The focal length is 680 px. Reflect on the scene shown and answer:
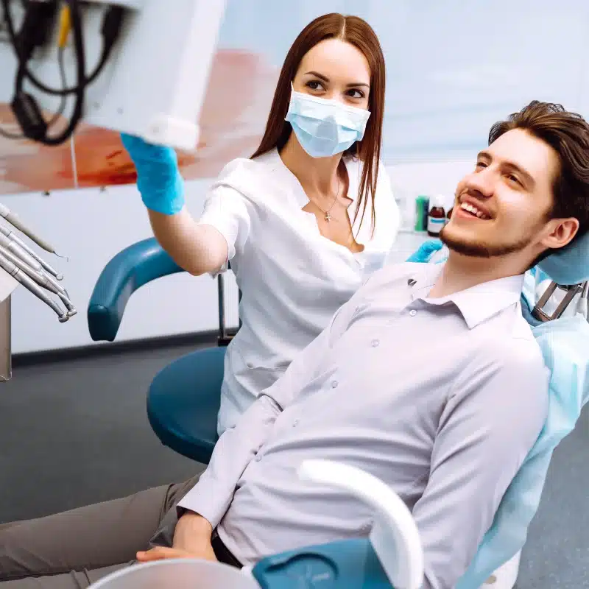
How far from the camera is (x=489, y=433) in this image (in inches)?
33.1

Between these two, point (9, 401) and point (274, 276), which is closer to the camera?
point (274, 276)

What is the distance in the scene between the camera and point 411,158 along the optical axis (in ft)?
9.62

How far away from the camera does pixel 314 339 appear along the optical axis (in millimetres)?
1354

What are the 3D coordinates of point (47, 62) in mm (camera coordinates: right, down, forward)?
(-193, -181, 529)

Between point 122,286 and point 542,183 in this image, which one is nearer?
point 542,183

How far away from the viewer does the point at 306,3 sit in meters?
2.54

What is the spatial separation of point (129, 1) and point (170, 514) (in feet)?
2.83

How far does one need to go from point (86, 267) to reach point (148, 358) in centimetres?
48

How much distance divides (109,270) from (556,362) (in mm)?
931

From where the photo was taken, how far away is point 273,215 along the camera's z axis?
4.41 ft

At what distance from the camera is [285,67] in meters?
1.39

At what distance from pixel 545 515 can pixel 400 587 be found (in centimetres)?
159

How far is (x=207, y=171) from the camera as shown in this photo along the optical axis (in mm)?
2664

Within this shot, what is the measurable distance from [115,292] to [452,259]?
70cm

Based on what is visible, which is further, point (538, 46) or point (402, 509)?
point (538, 46)

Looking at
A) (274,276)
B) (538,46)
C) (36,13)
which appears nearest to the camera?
(36,13)

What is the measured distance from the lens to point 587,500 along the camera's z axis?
209 centimetres

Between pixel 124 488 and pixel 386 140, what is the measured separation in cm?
172

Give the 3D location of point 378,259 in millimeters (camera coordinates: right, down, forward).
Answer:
(183, -76, 1468)

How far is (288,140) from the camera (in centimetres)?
146

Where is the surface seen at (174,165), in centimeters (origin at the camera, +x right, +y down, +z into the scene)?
(-14, -15, 78)

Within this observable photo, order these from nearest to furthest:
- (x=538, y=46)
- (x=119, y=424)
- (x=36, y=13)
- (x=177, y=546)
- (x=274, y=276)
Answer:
(x=36, y=13) → (x=177, y=546) → (x=274, y=276) → (x=119, y=424) → (x=538, y=46)
